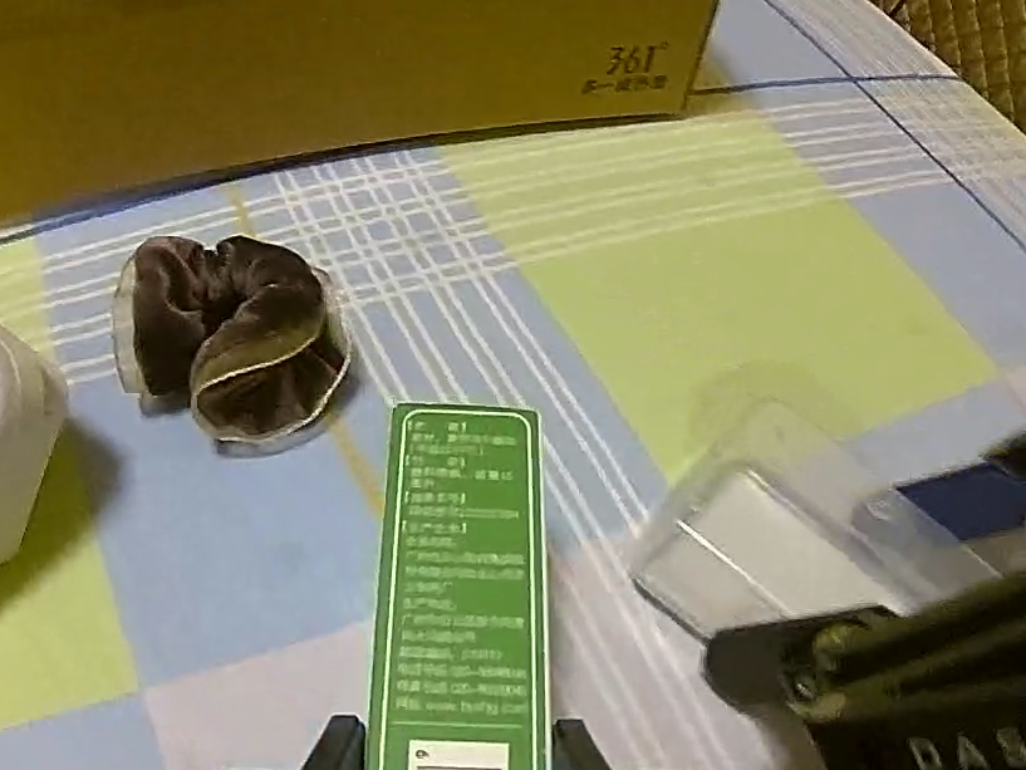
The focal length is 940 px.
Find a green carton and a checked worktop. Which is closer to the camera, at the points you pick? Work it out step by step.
Green carton: at (456, 671), depth ≈ 14.8 cm
Checked worktop: at (751, 281), depth ≈ 30.1 cm
Comparison: 14.8 < 30.1
Answer: green carton
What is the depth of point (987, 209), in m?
0.348
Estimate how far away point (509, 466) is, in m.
0.174
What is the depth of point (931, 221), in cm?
33.6
